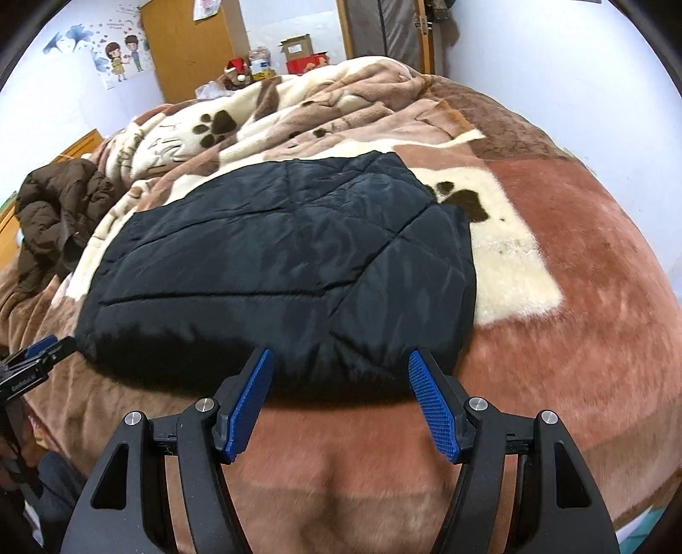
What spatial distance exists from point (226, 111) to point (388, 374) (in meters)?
0.783

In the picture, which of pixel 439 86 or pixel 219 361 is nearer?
pixel 219 361

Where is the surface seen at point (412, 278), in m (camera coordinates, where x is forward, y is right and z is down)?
(0.189, 0.054, -0.007)

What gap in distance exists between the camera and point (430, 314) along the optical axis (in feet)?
0.589

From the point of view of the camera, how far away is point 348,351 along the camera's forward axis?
7.03 inches

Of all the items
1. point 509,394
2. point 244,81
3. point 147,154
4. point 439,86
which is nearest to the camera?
point 509,394

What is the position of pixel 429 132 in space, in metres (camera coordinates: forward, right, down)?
(0.481, 0.200, -0.342)

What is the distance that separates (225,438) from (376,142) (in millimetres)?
566

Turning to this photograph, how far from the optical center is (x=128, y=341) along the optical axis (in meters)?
0.194

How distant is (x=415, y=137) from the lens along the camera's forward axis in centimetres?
47.9

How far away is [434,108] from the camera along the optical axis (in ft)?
1.863

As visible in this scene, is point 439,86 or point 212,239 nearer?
point 212,239

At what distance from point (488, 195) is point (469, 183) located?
0.132 feet

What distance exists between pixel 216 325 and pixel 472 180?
382mm

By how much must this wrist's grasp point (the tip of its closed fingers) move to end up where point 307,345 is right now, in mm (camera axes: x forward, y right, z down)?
(51, -23, 4)

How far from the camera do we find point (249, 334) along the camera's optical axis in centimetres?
18.3

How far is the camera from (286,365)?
180 millimetres

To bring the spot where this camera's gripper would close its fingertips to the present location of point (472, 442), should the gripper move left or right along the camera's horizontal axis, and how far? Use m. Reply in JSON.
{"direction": "right", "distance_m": 0.038}

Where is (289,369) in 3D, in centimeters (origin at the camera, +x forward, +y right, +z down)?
(18.0, -3.6, 5.9)

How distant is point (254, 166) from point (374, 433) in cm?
32.4

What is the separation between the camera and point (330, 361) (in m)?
0.179

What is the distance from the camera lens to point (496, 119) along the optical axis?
1.402 ft

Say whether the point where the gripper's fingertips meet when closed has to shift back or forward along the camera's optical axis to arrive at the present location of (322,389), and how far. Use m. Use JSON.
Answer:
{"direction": "forward", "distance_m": 0.057}

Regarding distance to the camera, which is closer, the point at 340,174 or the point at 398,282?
the point at 398,282

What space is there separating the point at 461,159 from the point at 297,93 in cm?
53.4

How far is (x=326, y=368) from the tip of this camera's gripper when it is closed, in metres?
0.055

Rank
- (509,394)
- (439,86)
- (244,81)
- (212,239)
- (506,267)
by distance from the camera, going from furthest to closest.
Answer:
1. (244,81)
2. (439,86)
3. (506,267)
4. (212,239)
5. (509,394)
